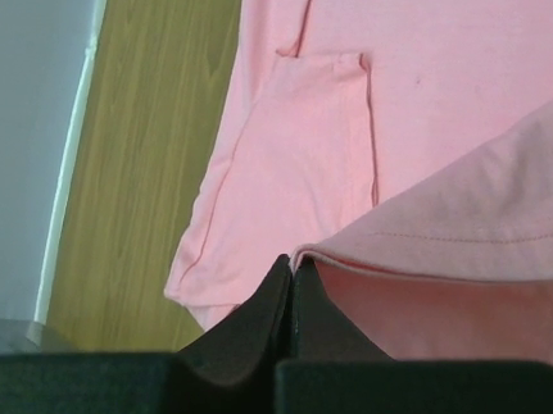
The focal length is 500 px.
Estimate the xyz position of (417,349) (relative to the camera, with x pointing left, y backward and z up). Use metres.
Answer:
(-0.052, -0.182, -0.053)

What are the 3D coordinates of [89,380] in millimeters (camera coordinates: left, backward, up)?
(12, -33, -11)

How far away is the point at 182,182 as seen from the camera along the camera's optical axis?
475 mm

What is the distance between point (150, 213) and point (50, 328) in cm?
23.7

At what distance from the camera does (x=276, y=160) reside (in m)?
0.382

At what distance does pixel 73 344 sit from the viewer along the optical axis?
58.8 centimetres

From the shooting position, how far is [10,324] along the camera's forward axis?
0.586 metres

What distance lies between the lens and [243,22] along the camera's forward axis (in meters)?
0.418

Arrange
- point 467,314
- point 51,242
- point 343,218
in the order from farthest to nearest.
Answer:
point 51,242, point 343,218, point 467,314

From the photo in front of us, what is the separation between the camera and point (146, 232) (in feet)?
1.665

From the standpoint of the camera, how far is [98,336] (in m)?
0.555

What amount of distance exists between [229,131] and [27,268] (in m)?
0.397

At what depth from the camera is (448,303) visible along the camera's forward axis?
190mm

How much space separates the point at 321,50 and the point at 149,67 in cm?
23.7

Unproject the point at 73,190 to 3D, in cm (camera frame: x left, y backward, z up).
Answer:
(24.5, -62.8, 2.0)

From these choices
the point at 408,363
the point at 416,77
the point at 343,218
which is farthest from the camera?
the point at 343,218

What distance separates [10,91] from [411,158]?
0.511 metres

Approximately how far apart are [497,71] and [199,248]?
0.267 metres

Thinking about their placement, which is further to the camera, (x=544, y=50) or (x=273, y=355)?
(x=544, y=50)

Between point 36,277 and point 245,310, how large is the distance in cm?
65.6

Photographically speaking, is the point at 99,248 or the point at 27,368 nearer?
the point at 27,368

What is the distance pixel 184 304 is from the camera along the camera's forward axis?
16.99 inches

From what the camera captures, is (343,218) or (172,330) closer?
(343,218)
